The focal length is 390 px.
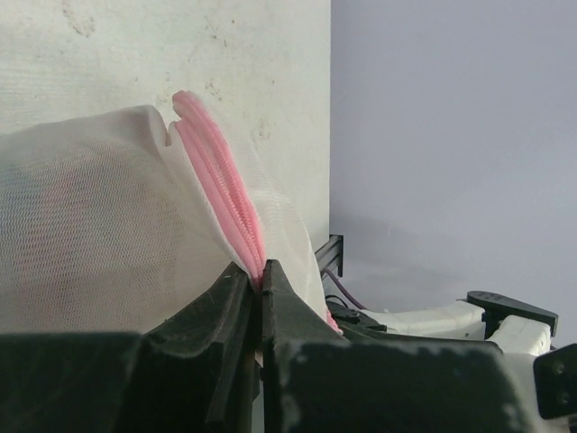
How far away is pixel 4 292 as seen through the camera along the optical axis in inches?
6.23

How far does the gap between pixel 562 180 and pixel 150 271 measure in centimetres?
68.4

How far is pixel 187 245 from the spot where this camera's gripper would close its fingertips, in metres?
0.044

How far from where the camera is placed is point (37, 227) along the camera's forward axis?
16.0cm

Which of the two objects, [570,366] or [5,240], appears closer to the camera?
[5,240]

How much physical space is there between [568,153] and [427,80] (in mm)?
246

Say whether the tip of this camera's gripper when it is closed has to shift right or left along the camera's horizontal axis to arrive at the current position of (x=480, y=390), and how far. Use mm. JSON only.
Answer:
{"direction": "right", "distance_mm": 27}

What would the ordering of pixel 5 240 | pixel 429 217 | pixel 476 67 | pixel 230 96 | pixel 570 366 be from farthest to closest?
1. pixel 429 217
2. pixel 476 67
3. pixel 230 96
4. pixel 570 366
5. pixel 5 240

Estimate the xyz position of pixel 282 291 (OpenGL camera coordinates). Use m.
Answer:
(-0.002, -0.020, -0.105)

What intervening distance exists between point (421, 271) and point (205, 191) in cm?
70.4

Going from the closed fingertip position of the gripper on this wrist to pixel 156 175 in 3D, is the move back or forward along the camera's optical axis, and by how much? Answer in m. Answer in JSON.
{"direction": "forward", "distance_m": 0.027}

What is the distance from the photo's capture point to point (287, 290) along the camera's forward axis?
0.351 ft

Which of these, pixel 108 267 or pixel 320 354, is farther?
pixel 108 267

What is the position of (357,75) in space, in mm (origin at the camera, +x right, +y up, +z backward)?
(126, 258, -722)

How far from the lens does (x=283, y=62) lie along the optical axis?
20.85 inches

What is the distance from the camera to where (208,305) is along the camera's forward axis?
94 mm

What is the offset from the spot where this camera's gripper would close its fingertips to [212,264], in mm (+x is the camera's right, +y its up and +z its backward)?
(-23, -3, -27)

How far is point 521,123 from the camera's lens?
25.11 inches

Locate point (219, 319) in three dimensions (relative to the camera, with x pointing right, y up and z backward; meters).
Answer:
(-0.015, -0.023, -0.086)

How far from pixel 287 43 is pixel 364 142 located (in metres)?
0.276

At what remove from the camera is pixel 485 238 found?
70.3cm

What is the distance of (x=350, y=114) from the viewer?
0.744 m

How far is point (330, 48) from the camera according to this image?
28.67 inches

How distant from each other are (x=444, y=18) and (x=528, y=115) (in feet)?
0.674

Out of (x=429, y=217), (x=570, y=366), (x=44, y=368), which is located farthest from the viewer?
(x=429, y=217)

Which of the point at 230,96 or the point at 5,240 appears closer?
the point at 5,240

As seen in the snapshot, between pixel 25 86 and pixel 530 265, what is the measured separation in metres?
0.752
